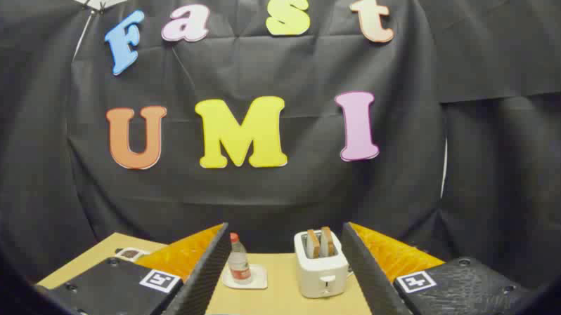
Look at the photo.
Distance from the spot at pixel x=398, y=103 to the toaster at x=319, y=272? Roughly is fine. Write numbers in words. seventy-nine centimetres
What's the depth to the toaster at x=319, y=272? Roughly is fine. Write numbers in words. forty-six centimetres
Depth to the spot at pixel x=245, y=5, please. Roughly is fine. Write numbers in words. seventy-nine centimetres
